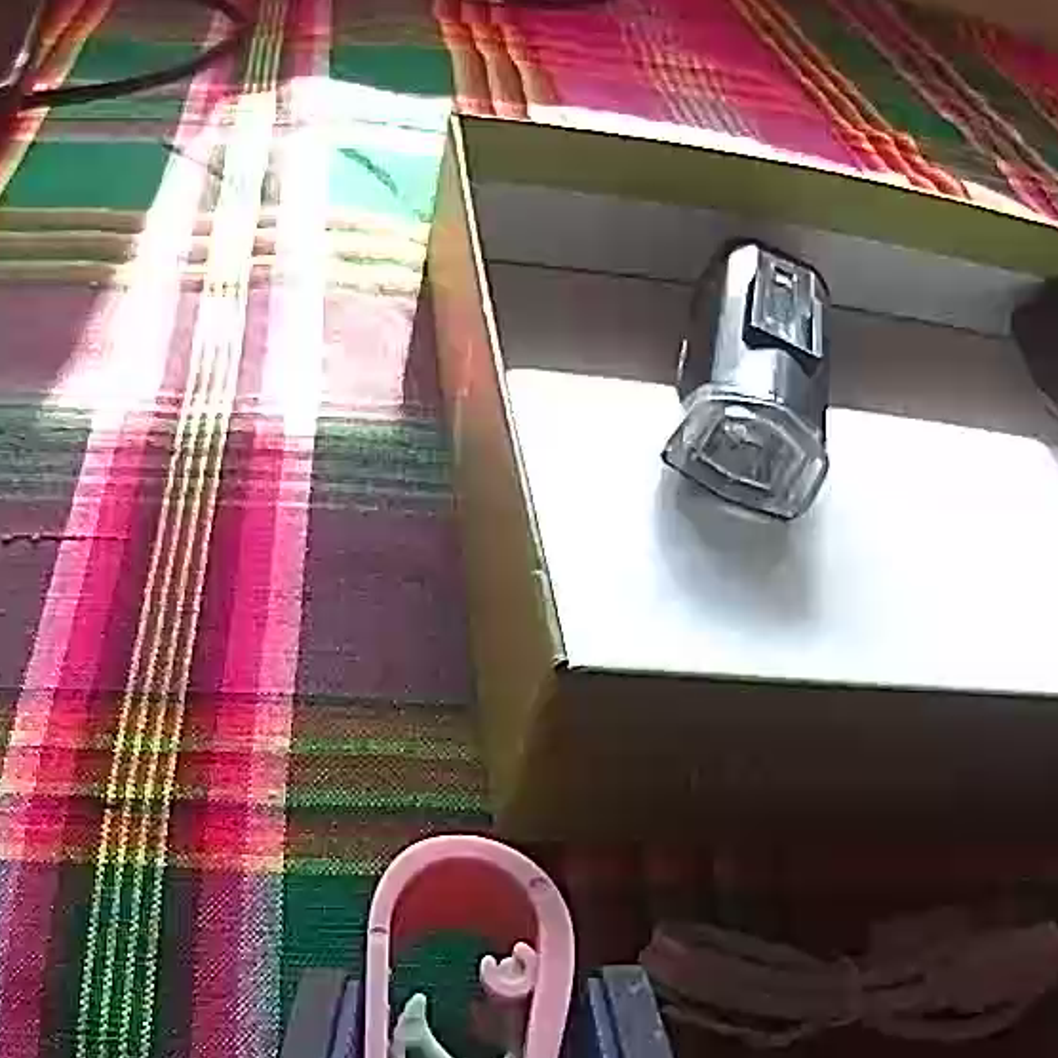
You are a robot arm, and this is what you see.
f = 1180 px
- If the wrist camera were rolled a full turn about its viewing axis before the shot, which side of the flashlight would the pink clip appear on, left or right? Format: JSON
- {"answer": "left"}
- An arm moving in from the image's right side grabs the first object it reaches horizontally. Which is it, the flashlight or the pink clip? Format: JSON
- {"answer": "the flashlight"}
